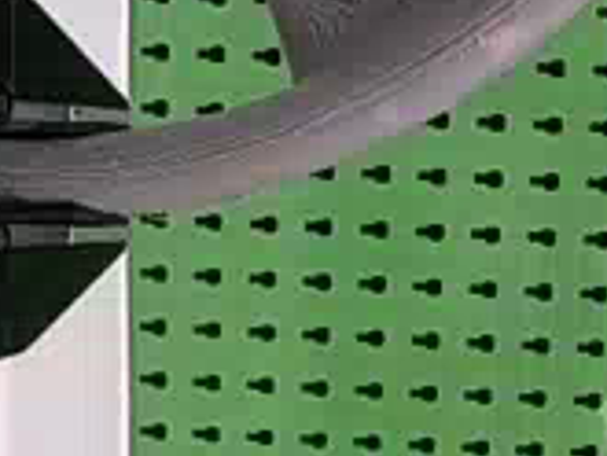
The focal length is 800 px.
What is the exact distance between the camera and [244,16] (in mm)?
708

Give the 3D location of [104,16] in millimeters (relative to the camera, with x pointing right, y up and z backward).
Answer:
(-162, 178, -689)

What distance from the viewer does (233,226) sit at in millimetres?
742

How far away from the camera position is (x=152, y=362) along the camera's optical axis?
0.78 m

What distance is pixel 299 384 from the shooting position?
75.4cm

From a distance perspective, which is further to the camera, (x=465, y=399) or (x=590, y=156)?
(x=465, y=399)

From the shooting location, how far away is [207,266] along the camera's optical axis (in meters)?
0.75

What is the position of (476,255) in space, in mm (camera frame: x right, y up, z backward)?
(156, -25, -703)

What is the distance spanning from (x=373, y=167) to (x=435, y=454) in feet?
0.89

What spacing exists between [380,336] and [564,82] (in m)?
0.28

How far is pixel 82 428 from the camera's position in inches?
27.83

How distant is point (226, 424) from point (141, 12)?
382mm

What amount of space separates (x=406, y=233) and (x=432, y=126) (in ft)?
0.32

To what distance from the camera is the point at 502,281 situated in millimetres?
702

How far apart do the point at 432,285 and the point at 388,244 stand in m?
0.06

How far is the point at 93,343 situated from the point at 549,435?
1.341 feet

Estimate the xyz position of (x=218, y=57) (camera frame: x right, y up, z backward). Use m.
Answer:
(-0.073, 0.154, -0.724)

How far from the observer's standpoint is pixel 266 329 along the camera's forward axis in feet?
2.48

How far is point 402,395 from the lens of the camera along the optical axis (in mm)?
737
